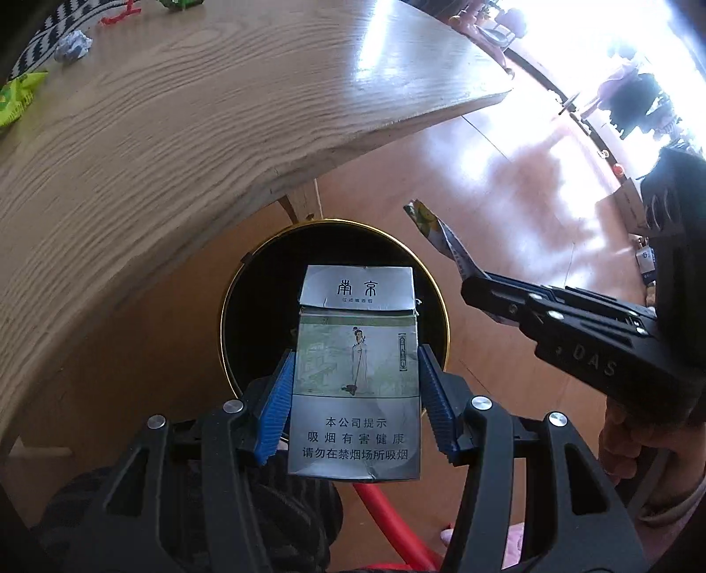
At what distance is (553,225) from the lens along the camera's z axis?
932mm

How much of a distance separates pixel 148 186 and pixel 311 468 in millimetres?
127

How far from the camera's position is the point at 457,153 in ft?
2.783

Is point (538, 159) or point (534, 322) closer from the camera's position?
point (534, 322)

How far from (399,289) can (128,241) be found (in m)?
0.118

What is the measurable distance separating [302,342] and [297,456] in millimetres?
52

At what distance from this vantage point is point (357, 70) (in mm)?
119

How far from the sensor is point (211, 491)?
0.138 ft

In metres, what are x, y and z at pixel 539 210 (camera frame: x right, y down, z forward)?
(0.785, -0.323, 0.925)

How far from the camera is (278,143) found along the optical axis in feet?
0.295

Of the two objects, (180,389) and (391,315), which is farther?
(180,389)

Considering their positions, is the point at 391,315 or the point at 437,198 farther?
the point at 437,198

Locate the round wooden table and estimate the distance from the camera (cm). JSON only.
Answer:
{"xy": [177, 110], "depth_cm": 8.3}

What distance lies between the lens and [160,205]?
0.072m

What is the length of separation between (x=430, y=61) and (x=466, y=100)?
5.0 cm

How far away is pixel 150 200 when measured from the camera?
0.232 feet

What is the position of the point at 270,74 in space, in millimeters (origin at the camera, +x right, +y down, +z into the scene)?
(-43, -108, 102)

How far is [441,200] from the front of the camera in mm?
748
